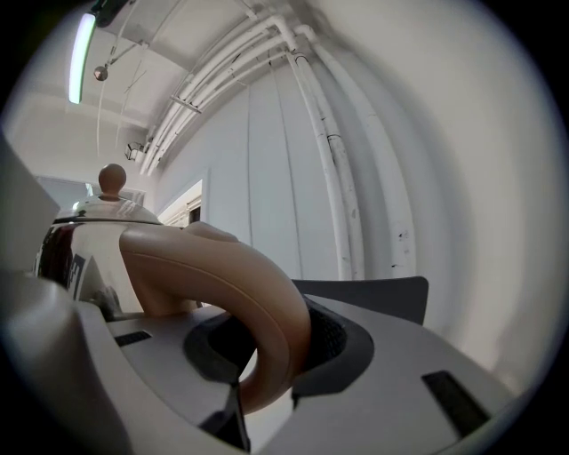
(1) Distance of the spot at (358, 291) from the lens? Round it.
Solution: Approx. 0.26 metres
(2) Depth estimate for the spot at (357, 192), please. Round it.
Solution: Approx. 0.52 metres
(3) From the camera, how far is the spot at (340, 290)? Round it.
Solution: Approx. 0.28 metres
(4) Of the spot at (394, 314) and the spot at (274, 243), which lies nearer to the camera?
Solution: The spot at (394, 314)
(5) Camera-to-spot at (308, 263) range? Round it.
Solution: Approx. 0.61 metres
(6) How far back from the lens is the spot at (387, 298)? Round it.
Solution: Approx. 0.22 metres
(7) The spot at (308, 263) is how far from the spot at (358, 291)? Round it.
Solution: Approx. 0.36 metres
